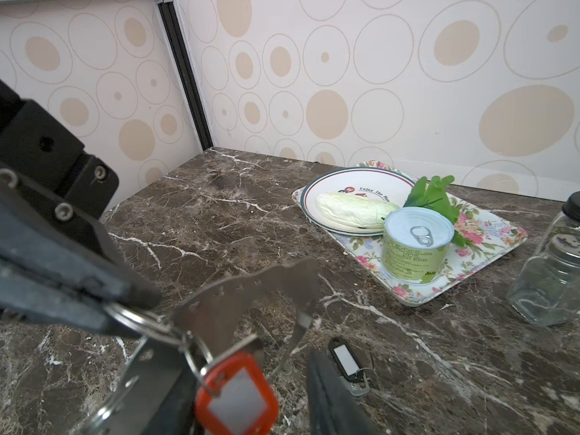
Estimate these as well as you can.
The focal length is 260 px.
How far should the hand move laterally to line up with the black-tagged key at (x=348, y=361)?
[A] right by 10 cm [B] left by 10 cm
[A] right by 10 cm
how far is the hand from the red-tagged key at (x=236, y=400) at the finger tips
Roughly is fine.
2 cm
Going 30 cm along the direction the fingers point: short of the black-tagged key at (x=348, y=361) still?
[A] Yes [B] No
[B] No
